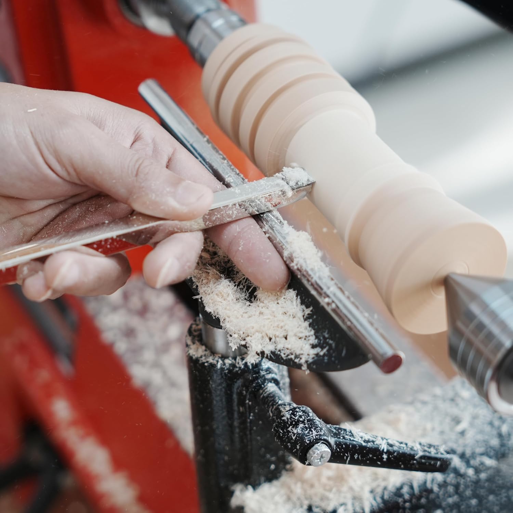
Prompt: Camera-to-metal chrome rod seen at (276, 233) range? I need it in inches. No need to be exact. Write numbers in words.
Response: thirteen inches

